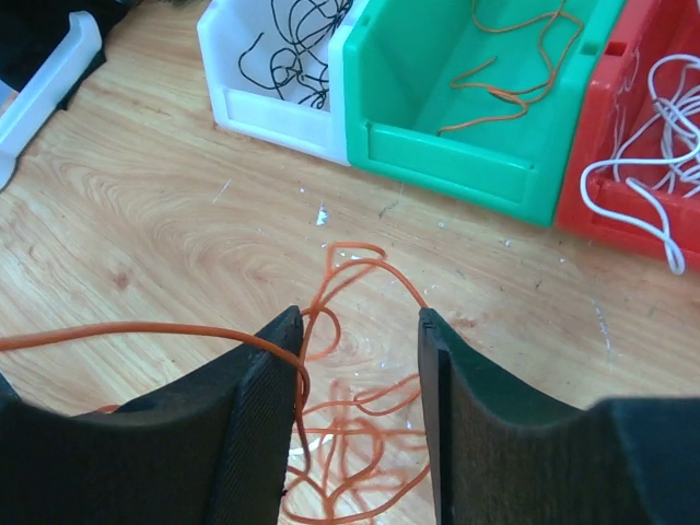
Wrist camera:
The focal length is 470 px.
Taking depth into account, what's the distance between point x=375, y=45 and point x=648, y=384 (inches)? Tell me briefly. The straight-line distance between point x=375, y=45 and point x=648, y=384 is 8.2 inches.
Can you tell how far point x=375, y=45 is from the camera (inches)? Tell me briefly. The camera depth at point x=375, y=45 is 9.5 inches.
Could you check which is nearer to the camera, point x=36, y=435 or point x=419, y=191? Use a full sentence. Of point x=36, y=435 and point x=419, y=191, the camera is closer to point x=36, y=435.
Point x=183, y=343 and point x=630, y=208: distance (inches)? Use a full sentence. The real-world distance between point x=183, y=343 and point x=630, y=208 is approximately 10.9 inches.
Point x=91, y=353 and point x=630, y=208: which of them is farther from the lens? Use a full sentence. Ranking point x=91, y=353 and point x=630, y=208 by depth, the farther comes out as point x=91, y=353.
